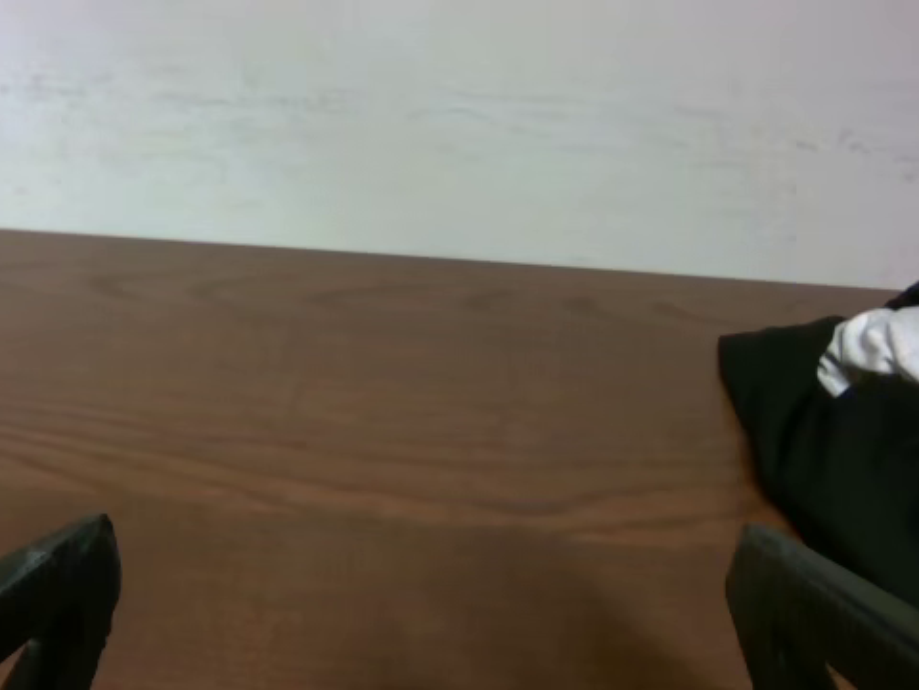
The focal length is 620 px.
(1) The black garment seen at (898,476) — how far ahead of the fingertips along the approach axis?
Solution: ~188 millimetres.
(2) Does reaching the black garment mean moving the hand left or right?
Solution: Right.
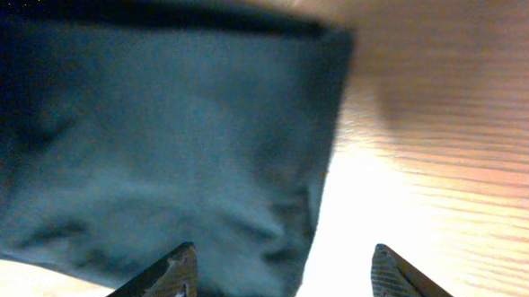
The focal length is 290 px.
(3) The dark fabric seen at (168,117) — how far ahead of the fingertips along the approach axis?
Solution: ~75 millimetres.
(4) Does reaching the dark fabric seen at (168,117) mean moving the hand left or right?
Solution: Left.
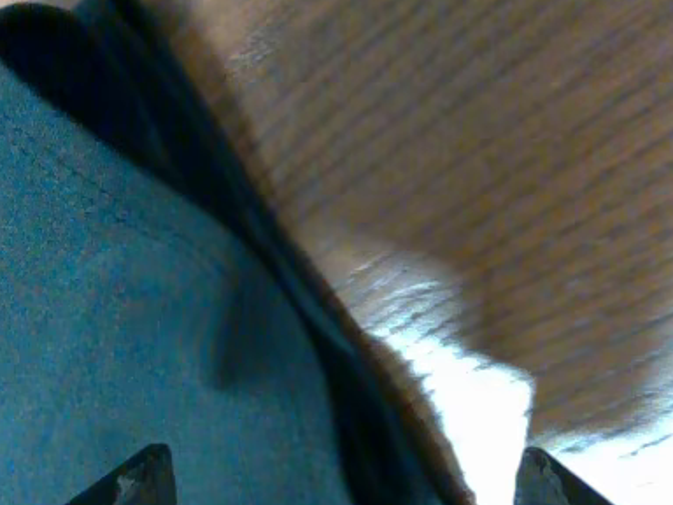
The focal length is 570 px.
(5) The dark fabric seen at (72,314) — how far ahead of the fingertips along the approach axis?
Solution: ~36 millimetres.
(6) Does reaching the dark fabric seen at (72,314) mean moving the hand left or right?
Solution: Left.
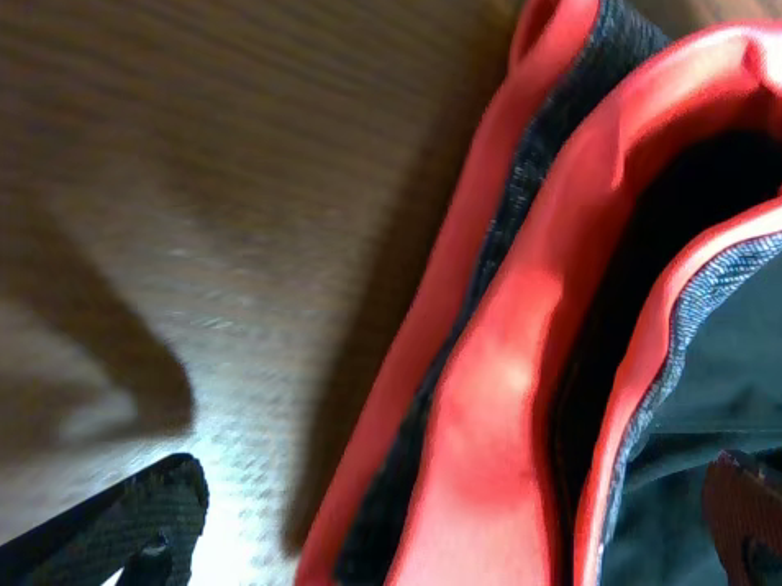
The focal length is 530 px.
(7) The dark fabric seen at (625,38) — how far ahead of the fingertips along the approach axis?
Solution: ~43 millimetres.
(8) Does reaching the dark fabric seen at (625,38) mean moving the hand left or right?
Solution: Right.
